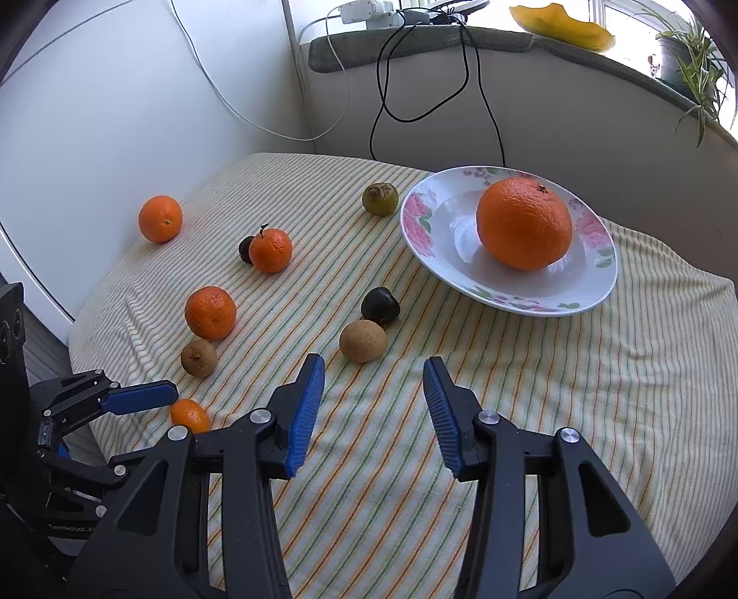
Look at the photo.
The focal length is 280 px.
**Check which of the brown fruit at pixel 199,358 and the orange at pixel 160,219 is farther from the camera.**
the orange

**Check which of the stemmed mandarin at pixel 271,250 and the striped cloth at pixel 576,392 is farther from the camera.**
the stemmed mandarin

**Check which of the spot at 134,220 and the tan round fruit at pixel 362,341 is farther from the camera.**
the spot at 134,220

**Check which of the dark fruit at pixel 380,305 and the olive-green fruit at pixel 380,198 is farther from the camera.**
the olive-green fruit

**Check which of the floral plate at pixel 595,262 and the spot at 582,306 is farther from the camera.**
the floral plate at pixel 595,262

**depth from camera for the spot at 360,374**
16.1 centimeters

